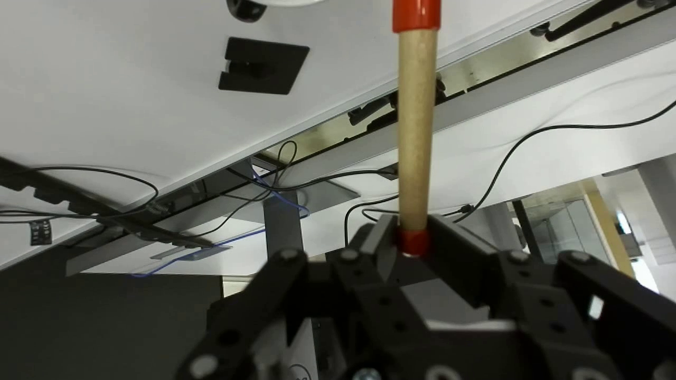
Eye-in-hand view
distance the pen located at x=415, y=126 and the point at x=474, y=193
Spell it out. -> Ninety centimetres.
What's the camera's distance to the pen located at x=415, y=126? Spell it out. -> Fourteen centimetres.
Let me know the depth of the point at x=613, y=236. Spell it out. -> Three hundred forty-seven centimetres.
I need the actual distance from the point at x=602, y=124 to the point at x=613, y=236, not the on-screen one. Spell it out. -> Three hundred forty-eight centimetres.
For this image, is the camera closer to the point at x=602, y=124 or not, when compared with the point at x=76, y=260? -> Yep.
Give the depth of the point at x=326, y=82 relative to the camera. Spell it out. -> Forty-four centimetres.
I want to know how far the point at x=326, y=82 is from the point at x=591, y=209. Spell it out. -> Four hundred three centimetres.
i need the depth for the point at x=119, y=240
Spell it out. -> Ninety-five centimetres.
